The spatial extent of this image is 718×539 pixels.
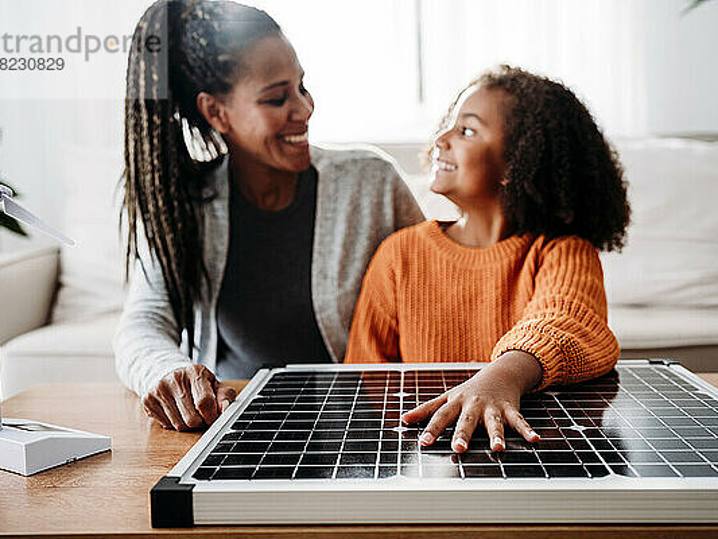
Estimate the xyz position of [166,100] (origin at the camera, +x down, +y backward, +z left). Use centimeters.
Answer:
(-27, -136, 31)

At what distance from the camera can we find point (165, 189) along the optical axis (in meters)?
1.35

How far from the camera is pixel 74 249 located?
6.90 ft

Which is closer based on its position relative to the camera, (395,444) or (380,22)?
(395,444)

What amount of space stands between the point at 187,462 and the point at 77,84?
1.92 m

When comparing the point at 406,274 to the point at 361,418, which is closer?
the point at 361,418

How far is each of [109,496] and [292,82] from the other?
93 cm

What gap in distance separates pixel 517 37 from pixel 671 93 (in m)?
0.46

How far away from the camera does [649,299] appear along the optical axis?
1854 millimetres

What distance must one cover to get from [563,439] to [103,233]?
1688mm

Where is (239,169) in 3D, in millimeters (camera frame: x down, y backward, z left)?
(-168, -1417, 200)

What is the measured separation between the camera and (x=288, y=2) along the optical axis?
2225mm

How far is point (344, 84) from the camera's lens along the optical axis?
2.41m

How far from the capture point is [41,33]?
2039 mm

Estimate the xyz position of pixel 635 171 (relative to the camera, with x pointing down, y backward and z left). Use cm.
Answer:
(-23, -199, -65)

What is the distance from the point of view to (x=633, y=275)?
1.87 metres

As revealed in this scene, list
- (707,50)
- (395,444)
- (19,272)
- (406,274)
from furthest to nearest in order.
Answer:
(707,50)
(19,272)
(406,274)
(395,444)

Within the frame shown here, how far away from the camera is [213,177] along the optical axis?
1.40 m

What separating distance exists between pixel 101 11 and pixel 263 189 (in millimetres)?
935

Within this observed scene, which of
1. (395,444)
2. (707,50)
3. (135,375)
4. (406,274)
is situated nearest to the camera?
(395,444)

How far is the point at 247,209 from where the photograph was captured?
141 centimetres

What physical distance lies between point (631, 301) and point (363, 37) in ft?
3.48

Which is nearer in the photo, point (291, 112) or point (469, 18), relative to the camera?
point (291, 112)
